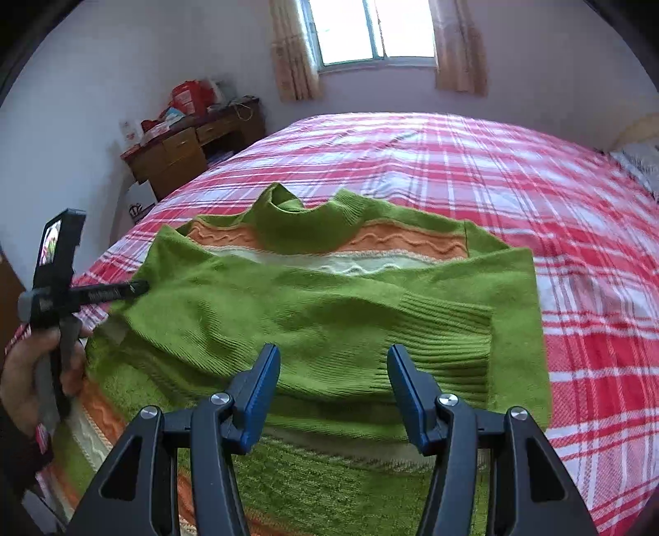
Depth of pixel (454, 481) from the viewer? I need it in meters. 0.041 meters
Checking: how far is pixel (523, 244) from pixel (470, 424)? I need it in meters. 0.233 meters
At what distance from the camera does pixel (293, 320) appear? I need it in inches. 6.8 inches
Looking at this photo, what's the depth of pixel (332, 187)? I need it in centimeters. 35.6 centimeters
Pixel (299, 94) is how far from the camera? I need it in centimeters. 162.1 centimeters
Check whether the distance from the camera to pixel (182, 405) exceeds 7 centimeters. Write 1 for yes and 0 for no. 1
